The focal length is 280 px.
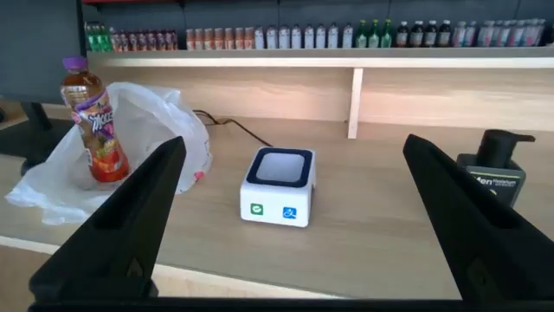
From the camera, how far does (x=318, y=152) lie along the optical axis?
0.577m

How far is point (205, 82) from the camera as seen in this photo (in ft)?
2.431

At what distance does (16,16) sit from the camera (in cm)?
58.0

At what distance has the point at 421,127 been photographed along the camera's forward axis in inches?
25.81

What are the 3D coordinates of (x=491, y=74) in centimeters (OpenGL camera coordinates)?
(44.9, 17.4, -58.4)

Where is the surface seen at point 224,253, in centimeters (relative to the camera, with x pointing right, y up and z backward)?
(-6.4, -12.1, -35.9)

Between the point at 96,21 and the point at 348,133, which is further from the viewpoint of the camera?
the point at 96,21

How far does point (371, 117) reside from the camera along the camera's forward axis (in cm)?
68.8

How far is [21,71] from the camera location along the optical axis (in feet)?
2.016

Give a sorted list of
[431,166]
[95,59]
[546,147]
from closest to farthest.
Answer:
[431,166], [546,147], [95,59]

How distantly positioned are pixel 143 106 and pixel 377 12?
5.943ft

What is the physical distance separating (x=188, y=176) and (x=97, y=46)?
84.62 inches

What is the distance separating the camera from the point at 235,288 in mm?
324

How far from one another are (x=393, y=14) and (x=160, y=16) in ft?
5.571

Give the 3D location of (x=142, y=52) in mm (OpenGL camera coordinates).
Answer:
(-353, 280, -749)

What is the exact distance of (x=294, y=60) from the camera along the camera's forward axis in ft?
1.873

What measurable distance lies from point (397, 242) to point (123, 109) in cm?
55.4

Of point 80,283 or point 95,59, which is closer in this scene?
point 80,283

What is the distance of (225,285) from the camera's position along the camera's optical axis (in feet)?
1.070

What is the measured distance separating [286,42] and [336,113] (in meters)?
1.442

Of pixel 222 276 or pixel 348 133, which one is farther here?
pixel 348 133

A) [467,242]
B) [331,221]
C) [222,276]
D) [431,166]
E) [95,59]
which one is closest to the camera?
[467,242]

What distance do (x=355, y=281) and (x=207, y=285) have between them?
17.1 cm
